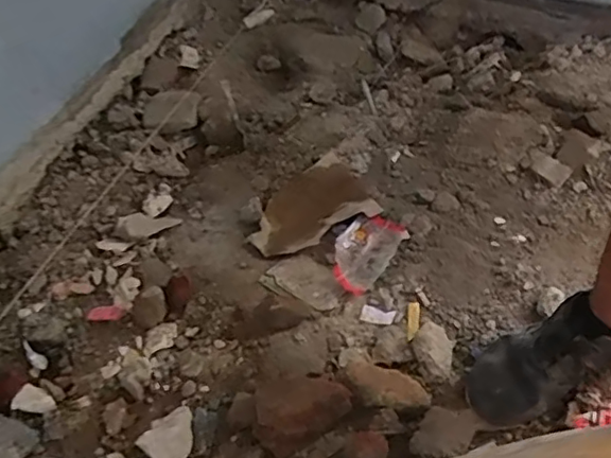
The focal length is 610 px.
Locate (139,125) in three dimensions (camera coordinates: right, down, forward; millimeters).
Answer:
(-291, -182, 1109)

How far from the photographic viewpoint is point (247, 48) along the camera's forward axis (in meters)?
1.253

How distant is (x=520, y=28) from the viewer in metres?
1.227

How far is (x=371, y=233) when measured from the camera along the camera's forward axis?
3.060ft

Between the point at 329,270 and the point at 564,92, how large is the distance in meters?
0.580

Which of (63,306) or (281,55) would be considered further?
(281,55)

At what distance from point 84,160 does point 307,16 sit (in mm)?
607

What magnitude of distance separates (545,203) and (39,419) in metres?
0.809

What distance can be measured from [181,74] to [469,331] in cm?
72.7

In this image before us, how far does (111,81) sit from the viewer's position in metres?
1.106

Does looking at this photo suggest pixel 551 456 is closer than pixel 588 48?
Yes

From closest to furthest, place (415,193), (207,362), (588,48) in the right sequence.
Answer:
(207,362) < (415,193) < (588,48)

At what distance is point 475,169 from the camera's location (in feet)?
3.317

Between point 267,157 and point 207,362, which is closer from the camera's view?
point 207,362

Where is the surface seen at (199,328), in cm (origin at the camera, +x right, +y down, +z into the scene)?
(-14.4, 13.8, 84.6)

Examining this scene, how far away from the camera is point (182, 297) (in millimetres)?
860

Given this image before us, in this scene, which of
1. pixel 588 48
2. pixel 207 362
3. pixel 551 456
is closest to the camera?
pixel 551 456

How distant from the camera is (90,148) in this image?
1.069 m

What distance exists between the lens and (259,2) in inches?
53.22

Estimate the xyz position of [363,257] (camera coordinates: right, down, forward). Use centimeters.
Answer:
(8.9, 4.3, 90.8)

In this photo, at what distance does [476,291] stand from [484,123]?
0.350 metres

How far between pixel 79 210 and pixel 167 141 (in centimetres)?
21.3

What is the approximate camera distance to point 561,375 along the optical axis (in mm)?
716
